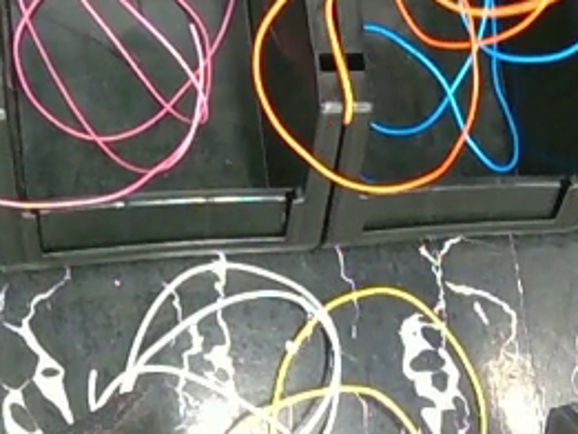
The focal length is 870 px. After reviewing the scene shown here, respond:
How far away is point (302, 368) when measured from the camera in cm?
36.2

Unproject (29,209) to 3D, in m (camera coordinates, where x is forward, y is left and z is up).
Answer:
(0.299, 0.086, 0.002)

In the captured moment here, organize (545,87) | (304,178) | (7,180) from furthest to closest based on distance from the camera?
1. (545,87)
2. (304,178)
3. (7,180)

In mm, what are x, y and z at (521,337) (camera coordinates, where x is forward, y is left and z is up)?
(390, -108, -56)

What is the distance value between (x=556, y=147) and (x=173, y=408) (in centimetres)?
19.8

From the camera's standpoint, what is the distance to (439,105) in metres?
0.402

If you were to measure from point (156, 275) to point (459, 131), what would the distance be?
0.505 ft

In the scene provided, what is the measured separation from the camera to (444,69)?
40.7 centimetres

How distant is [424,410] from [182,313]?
0.370 feet

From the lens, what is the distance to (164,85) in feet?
1.225

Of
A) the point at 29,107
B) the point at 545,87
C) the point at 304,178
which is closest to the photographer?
the point at 304,178

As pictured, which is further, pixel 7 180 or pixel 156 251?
pixel 156 251

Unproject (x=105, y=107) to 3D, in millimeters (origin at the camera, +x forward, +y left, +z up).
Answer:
(365, 74, 43)

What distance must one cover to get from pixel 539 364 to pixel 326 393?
10.7cm

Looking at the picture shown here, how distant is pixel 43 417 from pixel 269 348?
92mm

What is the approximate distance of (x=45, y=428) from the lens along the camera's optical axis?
33.3 centimetres

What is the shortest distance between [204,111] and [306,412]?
13.3cm

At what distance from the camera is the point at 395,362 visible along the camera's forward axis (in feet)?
1.223

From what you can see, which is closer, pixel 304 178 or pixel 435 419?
pixel 304 178

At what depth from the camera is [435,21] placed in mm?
413

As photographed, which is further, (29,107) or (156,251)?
(29,107)

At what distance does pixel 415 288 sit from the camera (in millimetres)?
383

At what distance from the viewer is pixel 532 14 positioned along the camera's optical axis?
380 millimetres
